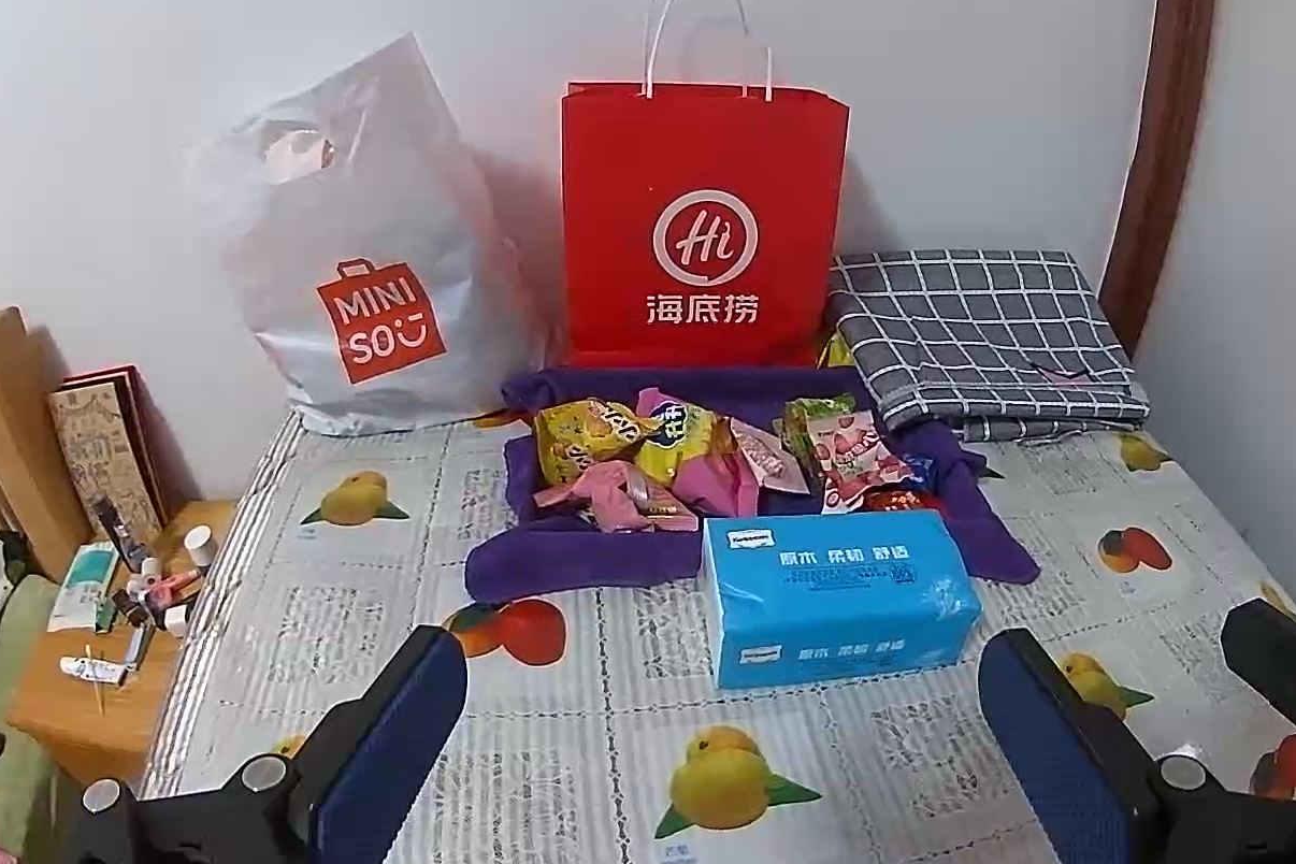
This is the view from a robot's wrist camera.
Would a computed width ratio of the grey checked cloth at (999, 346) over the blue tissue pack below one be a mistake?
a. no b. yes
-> b.
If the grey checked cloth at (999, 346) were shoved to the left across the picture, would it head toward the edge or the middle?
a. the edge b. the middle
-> b.
